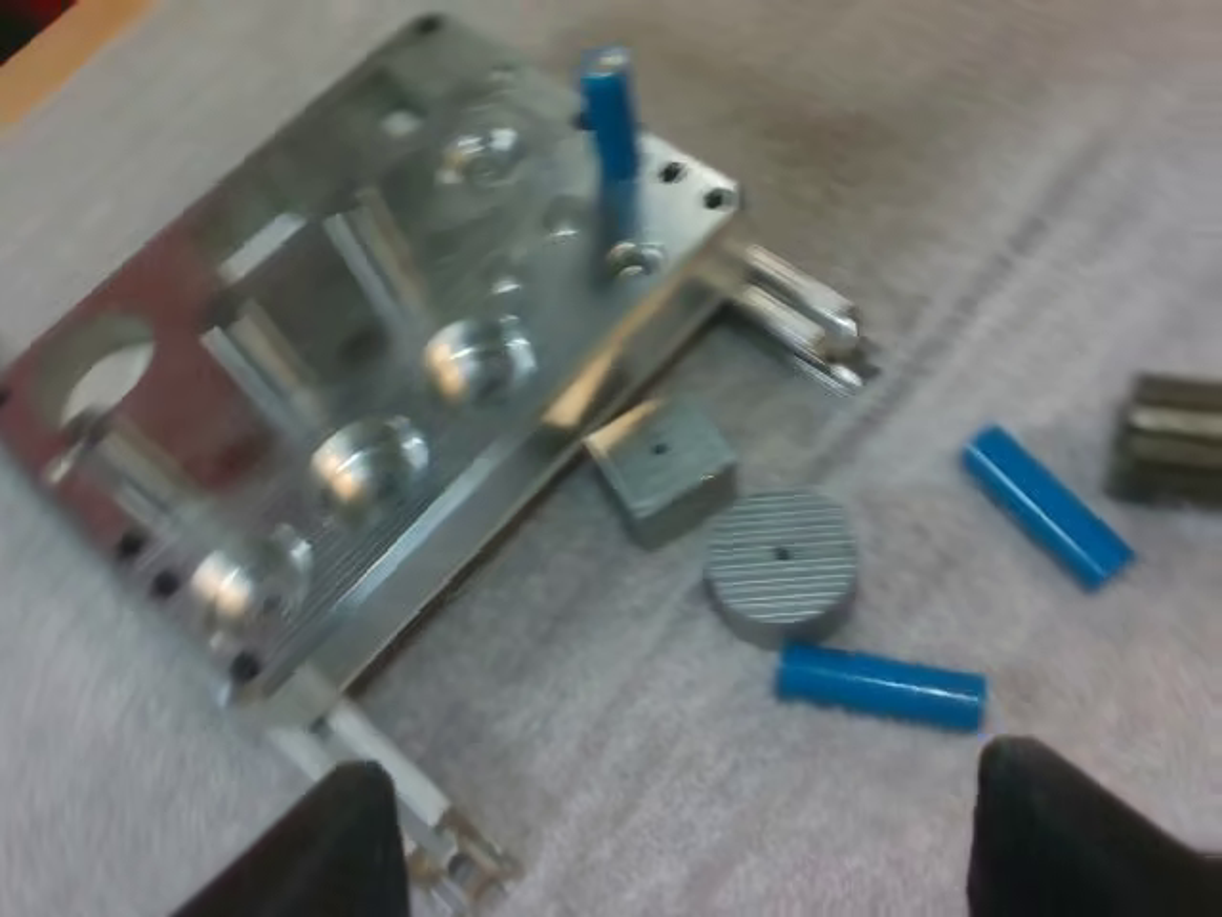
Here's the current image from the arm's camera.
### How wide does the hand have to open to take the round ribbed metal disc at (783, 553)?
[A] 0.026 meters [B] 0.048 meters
B

